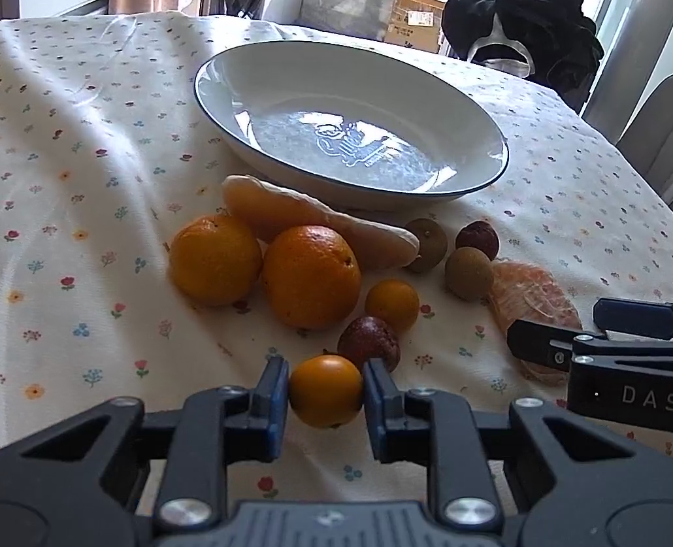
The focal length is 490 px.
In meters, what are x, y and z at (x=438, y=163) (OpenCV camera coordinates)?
(0.070, -0.075, 0.323)

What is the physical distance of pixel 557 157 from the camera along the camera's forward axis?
0.40 meters

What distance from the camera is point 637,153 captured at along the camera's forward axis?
1.11 m

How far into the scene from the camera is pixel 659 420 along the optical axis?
13.1 cm

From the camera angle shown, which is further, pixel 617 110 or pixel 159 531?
pixel 617 110

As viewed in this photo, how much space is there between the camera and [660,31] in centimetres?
97.6

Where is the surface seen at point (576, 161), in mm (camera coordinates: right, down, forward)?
(224, -102, 404)

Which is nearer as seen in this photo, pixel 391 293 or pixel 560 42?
pixel 391 293

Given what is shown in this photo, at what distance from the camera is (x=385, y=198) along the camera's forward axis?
239 mm

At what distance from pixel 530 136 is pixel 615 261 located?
164mm

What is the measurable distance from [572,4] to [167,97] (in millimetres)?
1192

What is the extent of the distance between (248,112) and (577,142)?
0.34 m

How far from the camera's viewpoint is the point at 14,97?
282mm

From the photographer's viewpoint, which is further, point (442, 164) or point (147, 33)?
point (147, 33)

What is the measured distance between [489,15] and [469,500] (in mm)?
1314

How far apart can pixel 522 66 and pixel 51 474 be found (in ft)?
4.28

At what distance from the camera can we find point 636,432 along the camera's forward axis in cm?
19.9

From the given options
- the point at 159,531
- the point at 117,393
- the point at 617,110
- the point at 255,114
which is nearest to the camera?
the point at 159,531

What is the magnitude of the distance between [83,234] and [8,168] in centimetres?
8.3

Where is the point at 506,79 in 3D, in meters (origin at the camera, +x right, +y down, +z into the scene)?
(0.215, -0.242, 0.550)

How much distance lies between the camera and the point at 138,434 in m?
0.09

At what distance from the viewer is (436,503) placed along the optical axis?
2.50 inches

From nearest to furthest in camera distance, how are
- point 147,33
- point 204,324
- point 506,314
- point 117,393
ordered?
point 117,393
point 204,324
point 506,314
point 147,33
